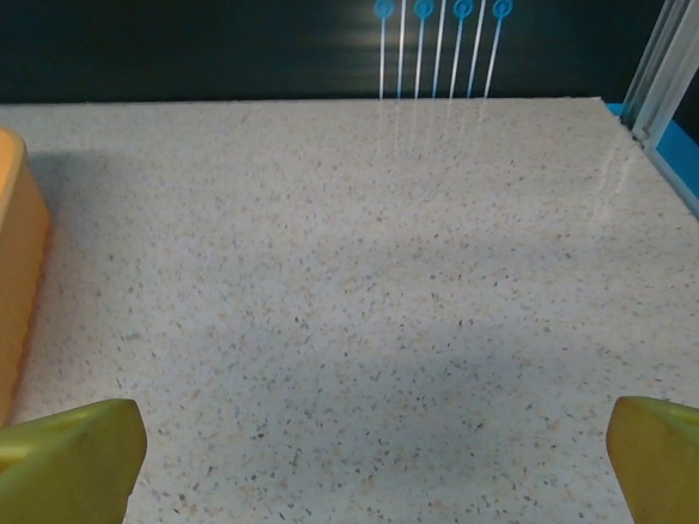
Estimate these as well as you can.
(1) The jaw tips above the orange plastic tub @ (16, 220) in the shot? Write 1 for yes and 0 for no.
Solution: 0.
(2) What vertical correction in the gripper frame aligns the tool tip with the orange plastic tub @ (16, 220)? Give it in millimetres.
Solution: Shift 32 millimetres down.
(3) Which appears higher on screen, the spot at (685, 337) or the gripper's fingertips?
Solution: In the camera image, the spot at (685, 337) appears higher than the gripper's fingertips.
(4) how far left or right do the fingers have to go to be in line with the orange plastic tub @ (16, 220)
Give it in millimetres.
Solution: Just about 208 millimetres to the left.
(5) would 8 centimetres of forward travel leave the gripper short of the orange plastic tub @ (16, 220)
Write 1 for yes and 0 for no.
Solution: 1
